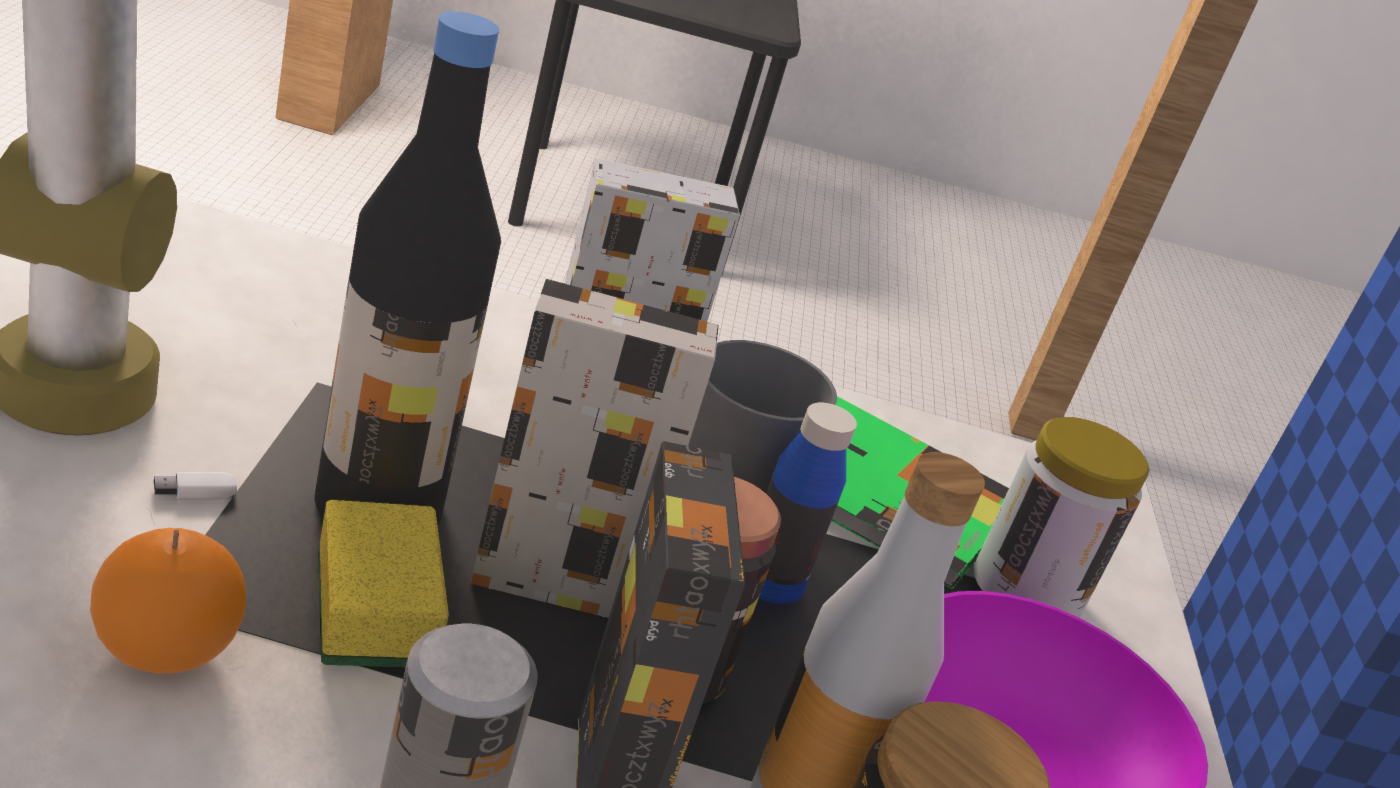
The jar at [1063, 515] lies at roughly 90 cm from the camera.
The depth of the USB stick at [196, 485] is 83 cm.
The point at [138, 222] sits 81 cm from the camera.
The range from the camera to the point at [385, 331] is 78 cm.
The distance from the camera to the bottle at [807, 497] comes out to 86 cm.
